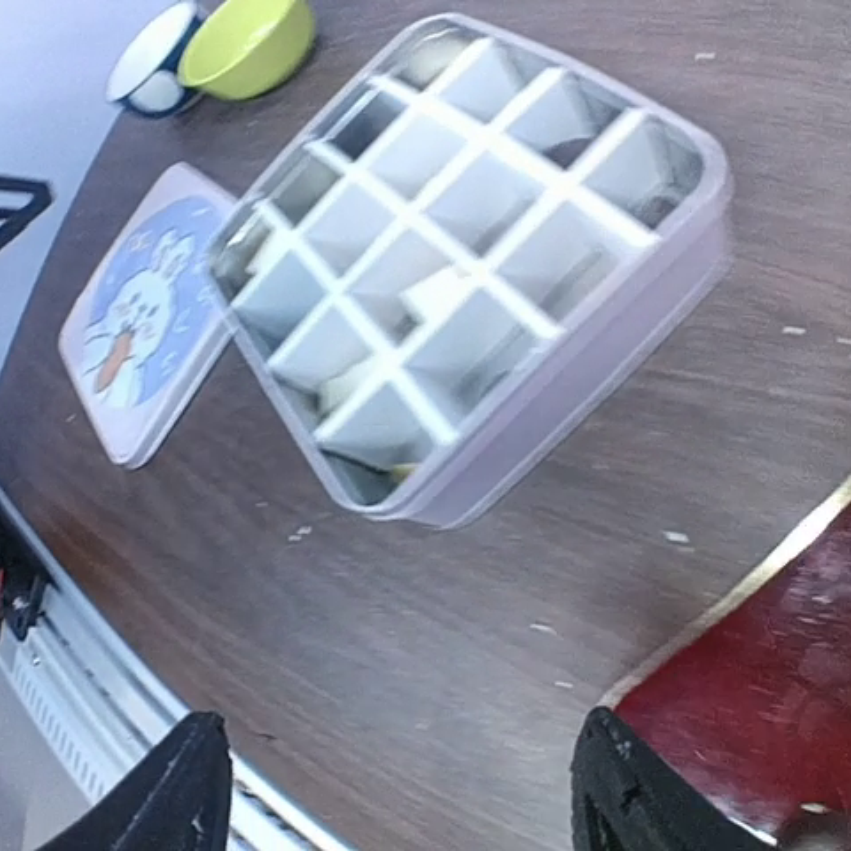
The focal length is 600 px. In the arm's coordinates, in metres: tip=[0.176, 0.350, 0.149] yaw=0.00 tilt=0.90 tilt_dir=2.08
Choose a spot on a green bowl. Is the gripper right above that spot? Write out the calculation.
Green bowl: pixel (282, 27)
Spot straight below the gripper: (593, 669)
Offset right in the image ≈ -0.128 m
Offset up in the image ≈ 0.390 m
Image right, in the arm's axes = (cos(yaw), sin(yaw)) = (cos(0.00), sin(0.00)) = (1.000, 0.000)
Image up, in the arm's axes = (-sin(yaw), cos(yaw)) = (0.000, 1.000)
Move = offset right × image right + offset up × image up = -0.128 × (1.000, 0.000) + 0.390 × (0.000, 1.000) = (-0.128, 0.390) m
Target = tip + move = (0.176, 0.350) + (-0.128, 0.390) = (0.048, 0.740) m
Length of the move = √((-0.128)² + 0.390²) = 0.410 m
Lined up (within 0.02 m)? 0.410 ≥ 0.02, so no
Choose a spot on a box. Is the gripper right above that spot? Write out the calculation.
Box: pixel (585, 195)
Spot straight below the gripper: (593, 669)
Offset right in the image ≈ 0.031 m
Offset up in the image ≈ 0.159 m
Image right, in the arm's axes = (cos(yaw), sin(yaw)) = (cos(0.00), sin(0.00)) = (1.000, 0.000)
Image up, in the arm's axes = (-sin(yaw), cos(yaw)) = (0.000, 1.000)
Move = offset right × image right + offset up × image up = 0.031 × (1.000, 0.000) + 0.159 × (0.000, 1.000) = (0.031, 0.159) m
Target = tip + move = (0.176, 0.350) + (0.031, 0.159) = (0.207, 0.509) m
Length of the move = √(0.031² + 0.159²) = 0.162 m
Lined up (within 0.02 m)? 0.162 ≥ 0.02, so no
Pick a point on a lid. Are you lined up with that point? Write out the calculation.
Lid: pixel (144, 335)
Spot straight below the gripper: (593, 669)
Offset right in the image ≈ -0.272 m
Offset up in the image ≈ 0.209 m
Image right, in the arm's axes = (cos(yaw), sin(yaw)) = (cos(0.00), sin(0.00)) = (1.000, 0.000)
Image up, in the arm's axes = (-sin(yaw), cos(yaw)) = (0.000, 1.000)
Move = offset right × image right + offset up × image up = -0.272 × (1.000, 0.000) + 0.209 × (0.000, 1.000) = (-0.272, 0.209) m
Target = tip + move = (0.176, 0.350) + (-0.272, 0.209) = (-0.096, 0.559) m
Length of the move = √((-0.272)² + 0.209²) = 0.343 m
Lined up (within 0.02 m)? 0.343 ≥ 0.02, so no
